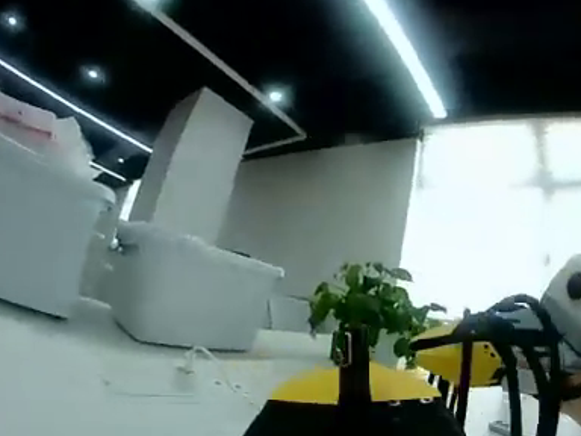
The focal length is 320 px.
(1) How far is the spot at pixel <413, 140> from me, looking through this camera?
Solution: 2.96 m
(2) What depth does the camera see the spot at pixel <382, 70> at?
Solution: 2.51 m
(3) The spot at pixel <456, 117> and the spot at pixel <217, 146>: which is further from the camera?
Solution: the spot at pixel <217, 146>
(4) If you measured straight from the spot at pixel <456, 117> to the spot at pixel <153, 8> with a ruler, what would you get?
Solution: 2.97 m
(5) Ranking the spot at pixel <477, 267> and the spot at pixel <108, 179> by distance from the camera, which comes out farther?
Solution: the spot at pixel <108, 179>
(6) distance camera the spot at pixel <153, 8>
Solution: 2.07 m
